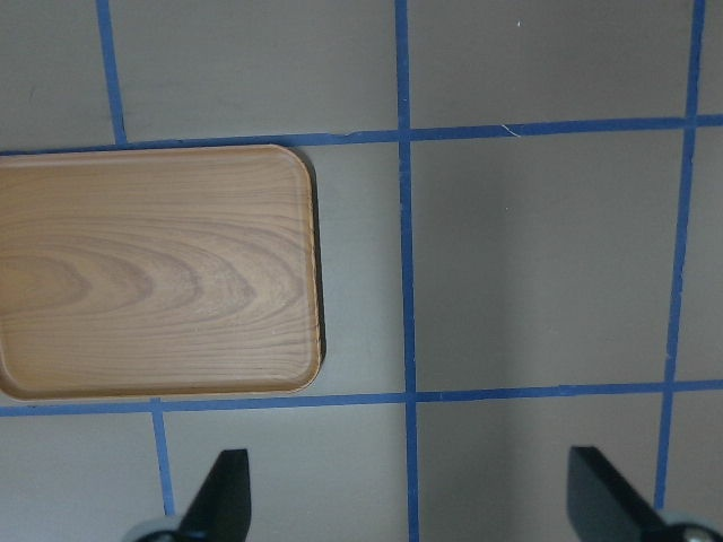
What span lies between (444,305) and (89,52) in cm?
37.2

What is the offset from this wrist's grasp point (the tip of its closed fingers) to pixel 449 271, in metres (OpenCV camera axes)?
(0.064, -0.059, 0.311)

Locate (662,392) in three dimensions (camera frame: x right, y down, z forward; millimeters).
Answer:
(281, 113, 493)

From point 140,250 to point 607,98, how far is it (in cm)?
42.4

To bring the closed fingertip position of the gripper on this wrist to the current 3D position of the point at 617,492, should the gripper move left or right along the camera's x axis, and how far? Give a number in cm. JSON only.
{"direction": "right", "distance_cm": 4.5}

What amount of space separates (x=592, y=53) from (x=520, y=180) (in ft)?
0.382

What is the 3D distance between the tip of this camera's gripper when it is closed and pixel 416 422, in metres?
0.354

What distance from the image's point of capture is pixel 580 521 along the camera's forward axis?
0.455 feet

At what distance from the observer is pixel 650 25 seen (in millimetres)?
427

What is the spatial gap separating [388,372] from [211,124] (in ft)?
0.888

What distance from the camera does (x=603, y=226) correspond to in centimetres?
46.2

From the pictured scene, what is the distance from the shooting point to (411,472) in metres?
0.513

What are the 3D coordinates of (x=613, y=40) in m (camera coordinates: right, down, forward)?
(0.205, -0.192, 0.430)

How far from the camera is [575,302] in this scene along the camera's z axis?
0.476m

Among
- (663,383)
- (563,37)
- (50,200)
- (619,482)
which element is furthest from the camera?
(663,383)

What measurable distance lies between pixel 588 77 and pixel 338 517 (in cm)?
46.8

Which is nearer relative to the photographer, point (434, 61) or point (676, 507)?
point (434, 61)

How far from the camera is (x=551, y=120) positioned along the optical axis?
0.443 meters

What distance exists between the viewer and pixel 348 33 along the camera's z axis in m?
0.431

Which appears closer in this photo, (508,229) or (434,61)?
(434,61)

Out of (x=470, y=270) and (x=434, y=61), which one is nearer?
(x=434, y=61)

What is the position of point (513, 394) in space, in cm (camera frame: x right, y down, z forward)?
(14.1, 11.5, 49.5)

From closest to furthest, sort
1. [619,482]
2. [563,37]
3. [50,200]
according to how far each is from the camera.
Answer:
[619,482] < [563,37] < [50,200]

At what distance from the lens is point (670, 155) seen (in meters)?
0.449

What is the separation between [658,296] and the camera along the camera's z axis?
474 mm

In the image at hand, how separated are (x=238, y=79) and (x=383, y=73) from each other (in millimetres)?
121

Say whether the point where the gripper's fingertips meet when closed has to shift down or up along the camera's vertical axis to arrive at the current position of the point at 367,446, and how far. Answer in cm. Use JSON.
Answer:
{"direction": "down", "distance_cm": 11.1}
